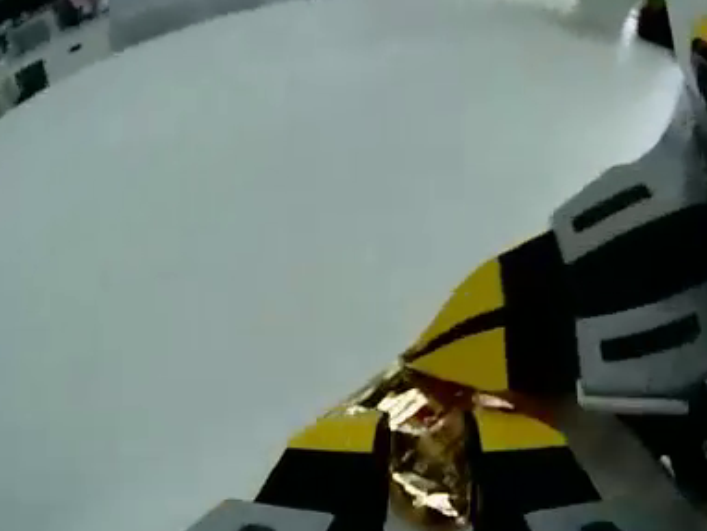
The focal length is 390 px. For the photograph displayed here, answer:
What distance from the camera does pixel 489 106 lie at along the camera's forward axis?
1.002 ft

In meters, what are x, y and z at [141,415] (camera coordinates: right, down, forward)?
(-0.092, 0.063, 0.141)

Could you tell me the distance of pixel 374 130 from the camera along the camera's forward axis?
0.920 feet

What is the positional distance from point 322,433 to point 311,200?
0.515ft

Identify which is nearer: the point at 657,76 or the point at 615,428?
the point at 615,428

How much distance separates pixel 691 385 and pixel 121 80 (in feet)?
2.224

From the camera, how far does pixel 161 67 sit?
484 mm

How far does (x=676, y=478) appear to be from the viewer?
94mm

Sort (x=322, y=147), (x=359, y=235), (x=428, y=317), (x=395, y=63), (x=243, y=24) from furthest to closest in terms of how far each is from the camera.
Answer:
(x=243, y=24) → (x=395, y=63) → (x=322, y=147) → (x=359, y=235) → (x=428, y=317)

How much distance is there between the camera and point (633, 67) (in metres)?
0.433

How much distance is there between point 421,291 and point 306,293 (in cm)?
5.2

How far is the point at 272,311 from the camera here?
0.569ft

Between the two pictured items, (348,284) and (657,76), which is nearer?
(348,284)

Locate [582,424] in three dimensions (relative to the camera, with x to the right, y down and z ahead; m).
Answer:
(0.083, 0.062, 0.121)

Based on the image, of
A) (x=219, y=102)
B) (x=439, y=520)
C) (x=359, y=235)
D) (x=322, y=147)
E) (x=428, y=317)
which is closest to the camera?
(x=439, y=520)

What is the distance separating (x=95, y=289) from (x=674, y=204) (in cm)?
26.2

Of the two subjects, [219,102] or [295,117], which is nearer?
[295,117]

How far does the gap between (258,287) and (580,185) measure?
0.672 ft

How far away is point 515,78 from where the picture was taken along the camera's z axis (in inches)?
14.08

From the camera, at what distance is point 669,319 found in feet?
0.230

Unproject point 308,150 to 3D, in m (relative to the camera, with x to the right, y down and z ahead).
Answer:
(-0.033, -0.079, 0.265)

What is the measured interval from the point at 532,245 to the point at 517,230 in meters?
0.084

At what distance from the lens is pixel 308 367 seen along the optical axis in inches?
6.04
